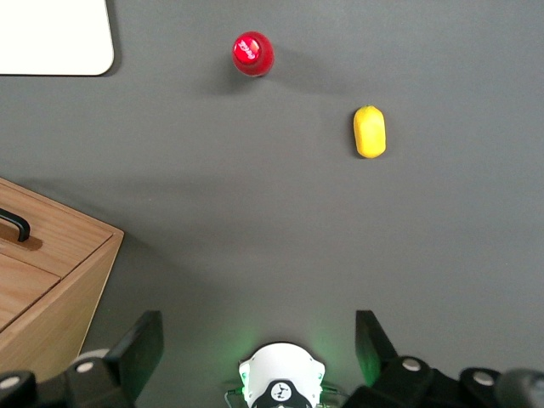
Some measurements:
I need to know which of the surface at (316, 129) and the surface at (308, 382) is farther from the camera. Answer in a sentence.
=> Between the surface at (316, 129) and the surface at (308, 382), the greater distance from the camera belongs to the surface at (308, 382).
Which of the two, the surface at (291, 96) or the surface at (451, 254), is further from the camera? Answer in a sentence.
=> Of the pair the surface at (291, 96) and the surface at (451, 254), the one farther out is the surface at (451, 254).
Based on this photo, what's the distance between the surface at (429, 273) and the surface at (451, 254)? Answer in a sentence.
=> Taking depth into account, the surface at (429, 273) and the surface at (451, 254) are 5.5 centimetres apart.
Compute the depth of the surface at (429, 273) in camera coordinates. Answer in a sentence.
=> Seen from the camera, the surface at (429, 273) lies at a depth of 64.0 centimetres.
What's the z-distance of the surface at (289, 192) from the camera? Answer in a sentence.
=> From the viewpoint of this photo, the surface at (289, 192) is 58.1 centimetres away.
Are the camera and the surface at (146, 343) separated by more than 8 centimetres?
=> yes
